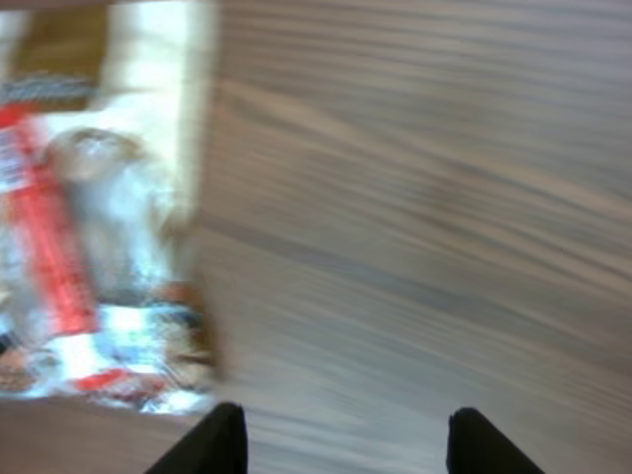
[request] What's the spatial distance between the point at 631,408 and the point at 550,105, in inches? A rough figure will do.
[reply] Somewhere around 6in.
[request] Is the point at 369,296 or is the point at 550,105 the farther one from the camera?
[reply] That would be the point at 369,296.
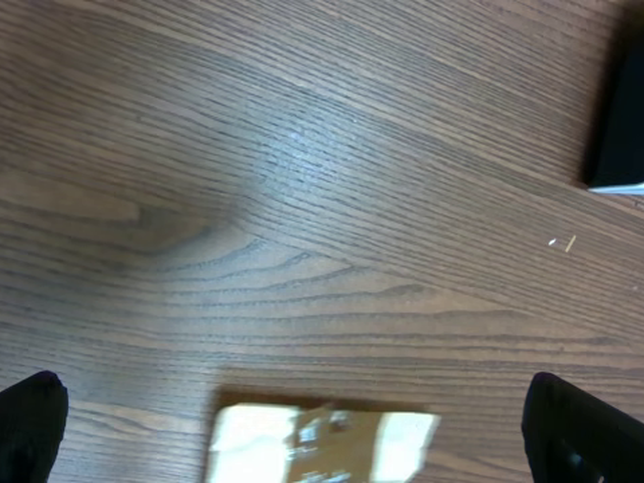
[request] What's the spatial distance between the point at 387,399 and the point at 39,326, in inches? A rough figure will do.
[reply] Somewhere around 9in.
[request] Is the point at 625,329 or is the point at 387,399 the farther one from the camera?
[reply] That would be the point at 625,329.
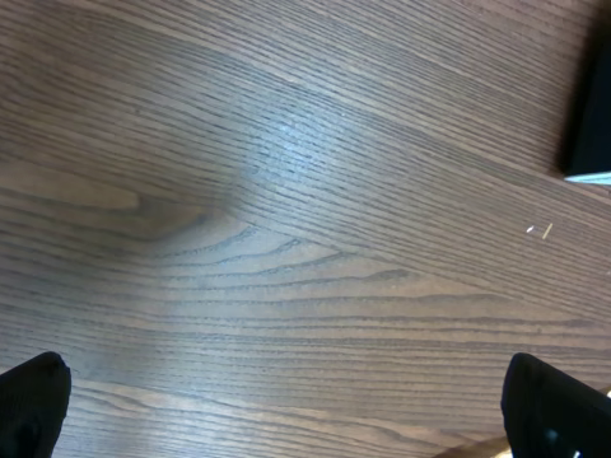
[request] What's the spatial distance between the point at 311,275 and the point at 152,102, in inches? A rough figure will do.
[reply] Somewhere around 6in.
